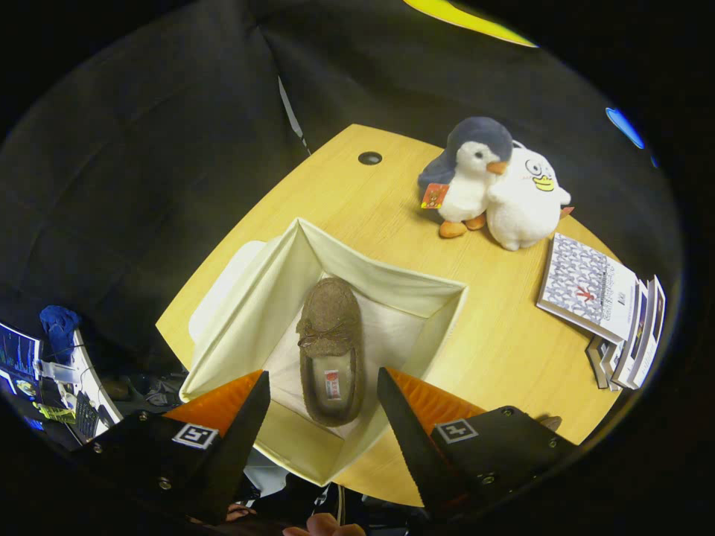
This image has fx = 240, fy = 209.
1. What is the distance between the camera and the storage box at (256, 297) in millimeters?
~232 millimetres
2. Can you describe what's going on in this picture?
A gripper with black and orange fingers is over a cream bin holding a brown moccasin-style shoe, on a light wooden table with two plush toys and some books.
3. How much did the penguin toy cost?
I can't tell what the penguin toy cost from this photo.
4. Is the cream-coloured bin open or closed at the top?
The bin is open at the top.
